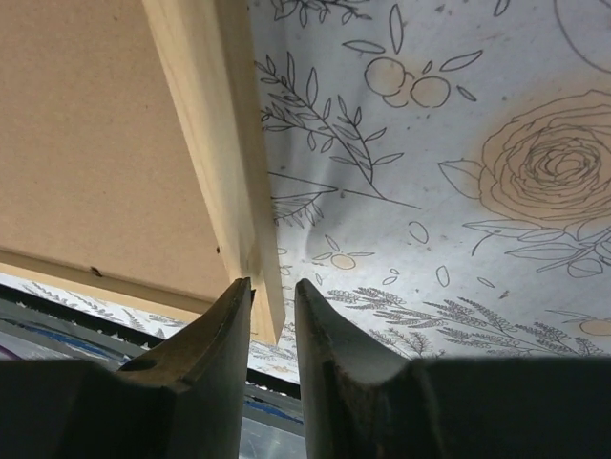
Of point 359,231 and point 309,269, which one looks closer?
point 359,231

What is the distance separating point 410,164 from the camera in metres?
0.111

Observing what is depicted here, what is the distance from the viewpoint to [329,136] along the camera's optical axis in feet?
0.362

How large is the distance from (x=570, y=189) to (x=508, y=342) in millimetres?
88

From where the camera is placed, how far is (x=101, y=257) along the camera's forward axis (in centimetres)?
19.0

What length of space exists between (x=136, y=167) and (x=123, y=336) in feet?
0.769

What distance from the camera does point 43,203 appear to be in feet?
0.545

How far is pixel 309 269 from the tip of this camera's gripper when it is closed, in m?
0.022

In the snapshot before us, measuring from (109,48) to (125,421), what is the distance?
3.81 inches

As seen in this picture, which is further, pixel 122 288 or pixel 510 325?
pixel 122 288

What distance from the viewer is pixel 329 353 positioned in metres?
0.079

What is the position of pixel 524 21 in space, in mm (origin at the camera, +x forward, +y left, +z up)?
(79, -40, 38)

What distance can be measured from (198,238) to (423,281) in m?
0.085

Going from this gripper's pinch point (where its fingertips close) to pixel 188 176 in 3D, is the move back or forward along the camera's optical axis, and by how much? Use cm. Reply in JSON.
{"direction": "back", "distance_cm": 1.8}

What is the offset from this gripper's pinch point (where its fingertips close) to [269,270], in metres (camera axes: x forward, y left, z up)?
(0.008, 0.001, 0.005)

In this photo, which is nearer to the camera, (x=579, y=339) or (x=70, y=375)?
(x=70, y=375)

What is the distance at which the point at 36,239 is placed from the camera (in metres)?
0.194

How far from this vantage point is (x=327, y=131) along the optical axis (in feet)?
0.359

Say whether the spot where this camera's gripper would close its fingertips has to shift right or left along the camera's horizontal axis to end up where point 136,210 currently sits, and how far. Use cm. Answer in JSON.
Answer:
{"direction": "left", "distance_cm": 5.3}

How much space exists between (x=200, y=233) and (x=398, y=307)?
85mm

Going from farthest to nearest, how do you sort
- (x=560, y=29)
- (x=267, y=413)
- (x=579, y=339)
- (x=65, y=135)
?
1. (x=267, y=413)
2. (x=579, y=339)
3. (x=65, y=135)
4. (x=560, y=29)

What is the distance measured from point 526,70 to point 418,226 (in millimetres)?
55

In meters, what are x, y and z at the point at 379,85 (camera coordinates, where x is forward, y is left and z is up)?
(0.095, -0.017, 0.033)

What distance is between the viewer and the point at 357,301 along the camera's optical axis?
176mm

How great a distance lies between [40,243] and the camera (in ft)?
0.644

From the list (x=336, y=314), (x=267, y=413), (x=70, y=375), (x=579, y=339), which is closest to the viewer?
(x=70, y=375)

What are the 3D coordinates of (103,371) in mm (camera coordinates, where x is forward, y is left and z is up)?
(33, 17, -12)
